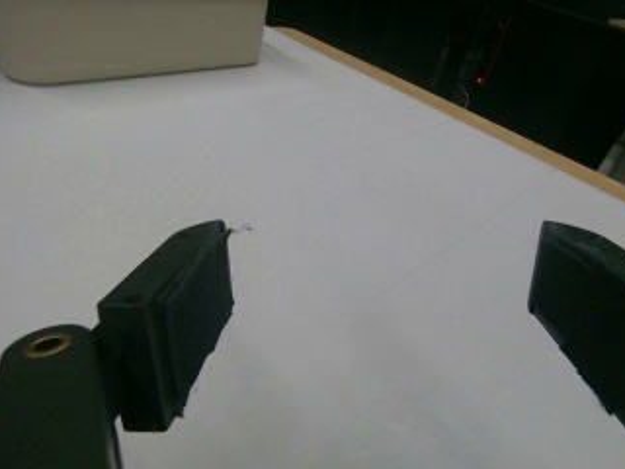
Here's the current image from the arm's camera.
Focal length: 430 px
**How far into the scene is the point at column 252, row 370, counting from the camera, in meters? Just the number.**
0.184

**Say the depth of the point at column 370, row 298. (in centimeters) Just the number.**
22.6

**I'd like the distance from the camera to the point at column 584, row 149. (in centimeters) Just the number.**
142.8

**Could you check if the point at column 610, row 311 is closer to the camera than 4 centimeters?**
Nope

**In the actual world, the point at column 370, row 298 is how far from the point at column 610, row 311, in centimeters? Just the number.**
15.6

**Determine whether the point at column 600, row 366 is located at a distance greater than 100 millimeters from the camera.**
Nope

